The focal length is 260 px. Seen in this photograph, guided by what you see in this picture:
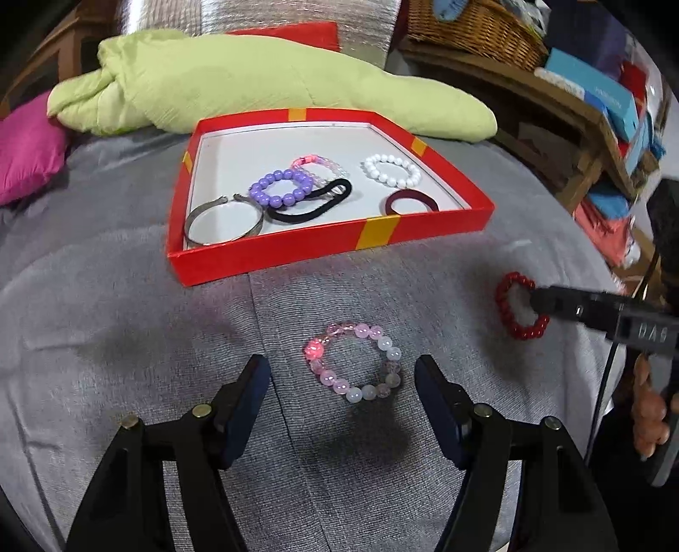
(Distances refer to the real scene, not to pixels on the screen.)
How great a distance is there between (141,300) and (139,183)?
185 mm

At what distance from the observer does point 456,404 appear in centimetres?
7.7

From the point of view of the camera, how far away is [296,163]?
23.4cm

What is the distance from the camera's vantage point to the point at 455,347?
0.474 ft

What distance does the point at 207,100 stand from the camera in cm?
25.3

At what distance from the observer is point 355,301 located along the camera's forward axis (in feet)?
0.508

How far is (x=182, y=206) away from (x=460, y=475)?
0.849 feet

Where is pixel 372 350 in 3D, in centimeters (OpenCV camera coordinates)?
(1.8, 3.2, 13.8)

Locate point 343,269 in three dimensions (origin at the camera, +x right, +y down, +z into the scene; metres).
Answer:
(0.003, -0.014, 0.169)

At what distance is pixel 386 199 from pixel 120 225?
245 millimetres

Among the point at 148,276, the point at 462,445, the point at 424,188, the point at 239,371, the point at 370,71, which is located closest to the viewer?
the point at 462,445

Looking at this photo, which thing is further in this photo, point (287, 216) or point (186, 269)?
point (287, 216)

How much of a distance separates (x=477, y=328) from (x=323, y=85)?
380mm

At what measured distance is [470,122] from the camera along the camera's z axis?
38.7cm

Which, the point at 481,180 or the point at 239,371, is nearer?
the point at 239,371

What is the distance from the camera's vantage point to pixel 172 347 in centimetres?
12.0

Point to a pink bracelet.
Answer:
(354, 361)

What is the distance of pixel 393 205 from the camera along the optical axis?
215mm
